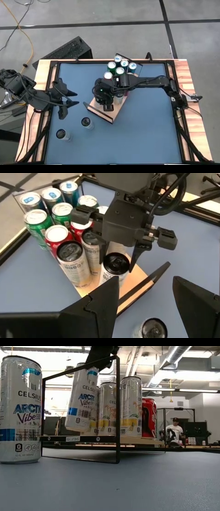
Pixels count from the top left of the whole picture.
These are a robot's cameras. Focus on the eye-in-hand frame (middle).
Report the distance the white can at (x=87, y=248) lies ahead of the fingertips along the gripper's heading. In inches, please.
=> Something like 9.1 in.
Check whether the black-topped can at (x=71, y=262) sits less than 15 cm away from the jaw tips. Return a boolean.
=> false
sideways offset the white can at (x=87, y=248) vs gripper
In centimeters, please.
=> About 11.4 cm left.
